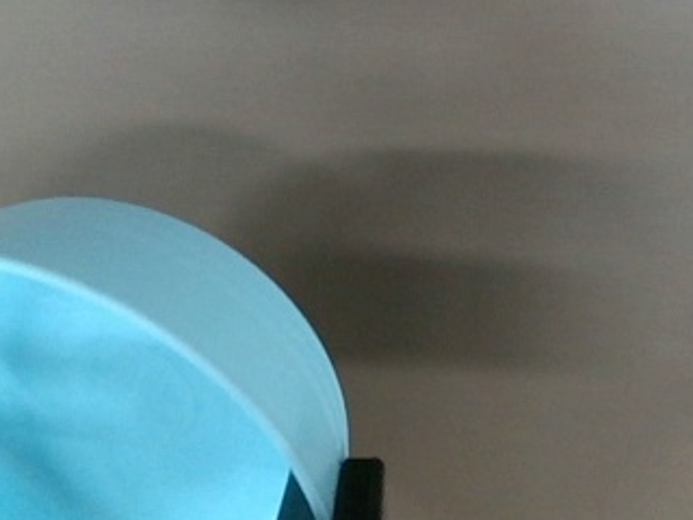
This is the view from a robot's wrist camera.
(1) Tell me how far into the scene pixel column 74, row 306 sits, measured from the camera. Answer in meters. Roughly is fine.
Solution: 0.18 metres
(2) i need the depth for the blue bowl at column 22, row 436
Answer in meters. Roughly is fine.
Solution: 0.19 metres
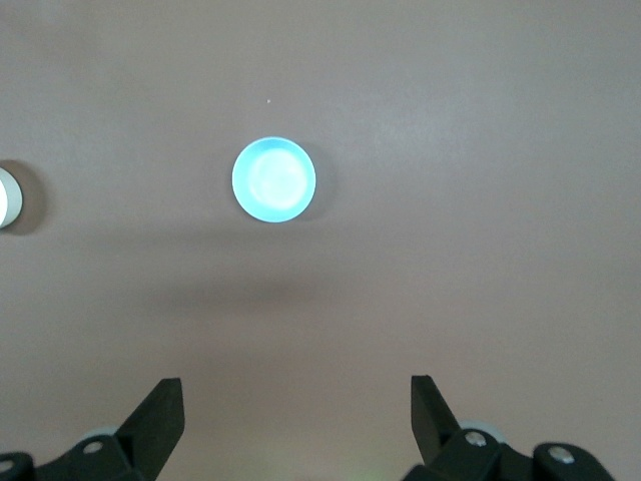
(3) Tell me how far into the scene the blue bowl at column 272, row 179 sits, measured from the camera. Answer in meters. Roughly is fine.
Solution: 0.59 metres
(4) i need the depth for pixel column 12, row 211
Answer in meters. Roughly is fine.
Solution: 0.59 metres
